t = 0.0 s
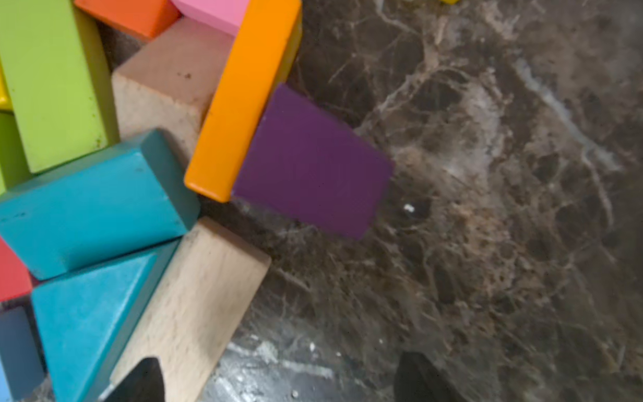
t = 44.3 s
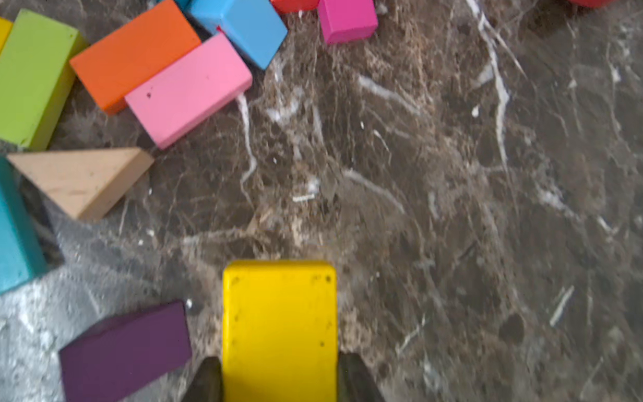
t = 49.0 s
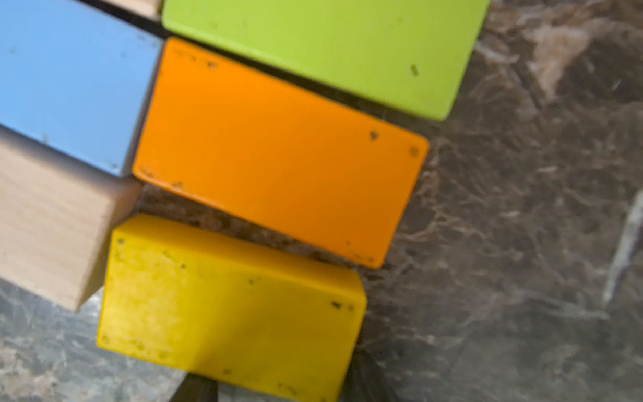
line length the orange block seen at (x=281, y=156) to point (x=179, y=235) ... 3.1 cm
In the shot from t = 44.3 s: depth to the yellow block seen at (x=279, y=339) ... 8.8 cm
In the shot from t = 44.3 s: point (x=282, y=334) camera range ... 8.8 cm
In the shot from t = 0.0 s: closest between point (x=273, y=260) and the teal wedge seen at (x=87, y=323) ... the teal wedge seen at (x=87, y=323)
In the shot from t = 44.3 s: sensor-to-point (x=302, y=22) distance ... 20.2 cm
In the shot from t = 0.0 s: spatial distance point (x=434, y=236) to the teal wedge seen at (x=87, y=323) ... 11.5 cm
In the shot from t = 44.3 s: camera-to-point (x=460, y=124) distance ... 22.3 cm
